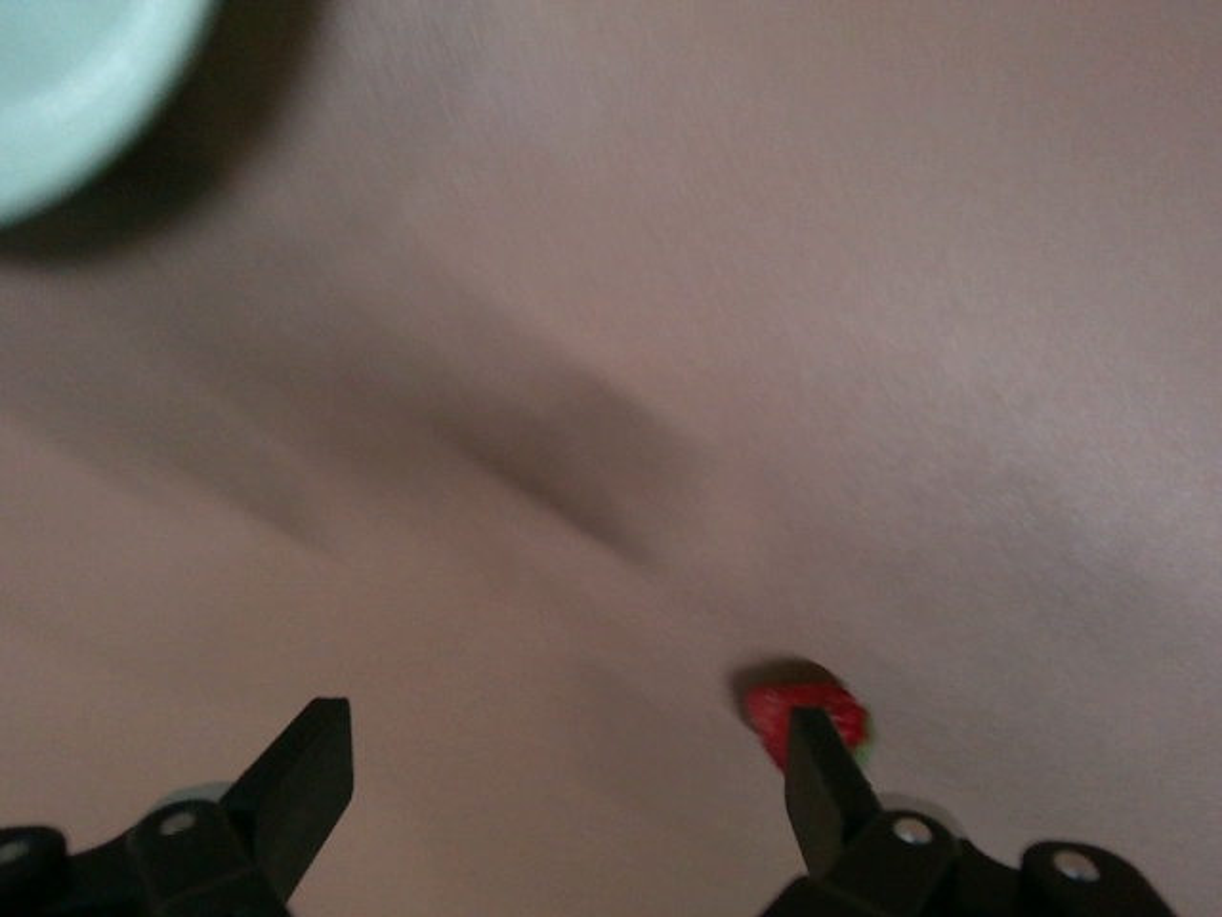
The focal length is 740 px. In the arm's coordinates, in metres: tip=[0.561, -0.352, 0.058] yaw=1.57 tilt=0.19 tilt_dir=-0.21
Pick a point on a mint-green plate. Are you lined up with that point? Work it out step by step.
Mint-green plate: at (90, 67)
Going straight down, the gripper lands at: (590, 615)
Error right in the image ≈ -0.113 m
Error up in the image ≈ 0.151 m
Image right, in the arm's axes = (cos(yaw), sin(yaw)) = (cos(1.57), sin(1.57)) = (0.001, 1.000)
Image up, in the arm's axes = (-sin(yaw), cos(yaw)) = (-1.000, 0.001)
Move = error right · image right + error up · image up = -0.113 · (0.001, 1.000) + 0.151 · (-1.000, 0.001) = (-0.151, -0.113) m
Goal = tip + move = (0.561, -0.352) + (-0.151, -0.113) = (0.410, -0.465) m
Distance to move = √((-0.151)² + (-0.113)²) = 0.189 m
Lined up (within 0.02 m)? 0.189 ≥ 0.02, so no
